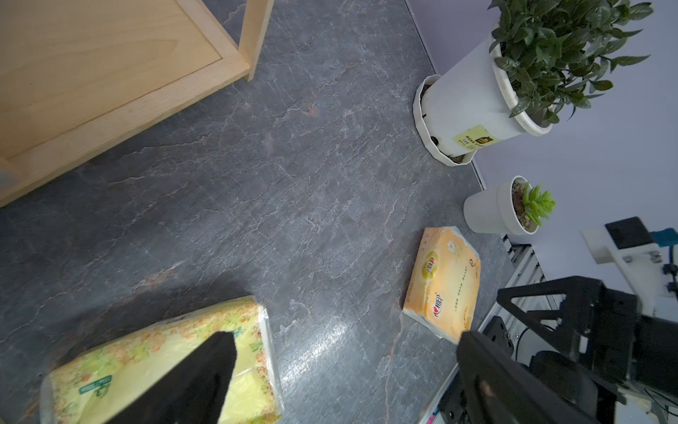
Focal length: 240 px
the move, not forward, that aims the claw at the yellow-green pack at 154,363? Use a full sentence.
To center the yellow-green pack at 154,363 on the tool axis, the gripper moves 12.7 centimeters to the left and 7.2 centimeters down.

Looking down from my wrist, is the small succulent pot at 514,207 off to my left? (yes/no)
No.

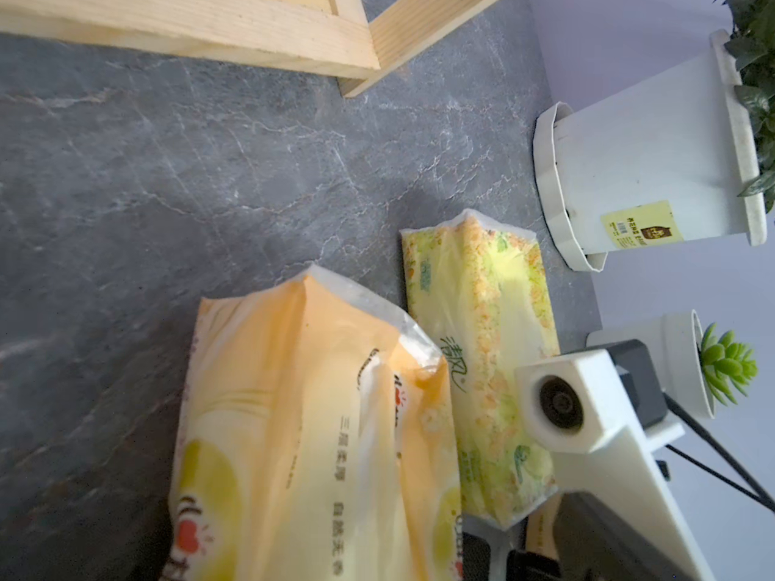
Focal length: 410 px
Looking down from my wrist, is the yellow-green pack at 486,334 off to my left? (yes/no)
No.

